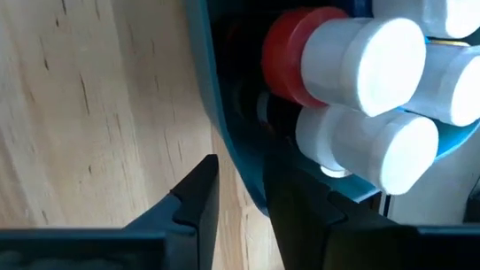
With the photo rotated by one half turn, is the white cap located at x=363, y=58 to the right or left of the white-capped paint bottle located at x=455, y=93?
Answer: right
Would sliding the white-capped paint bottle located at x=455, y=93 leftward in the image start closing the horizontal gap to the white cap located at x=363, y=58?
Answer: yes
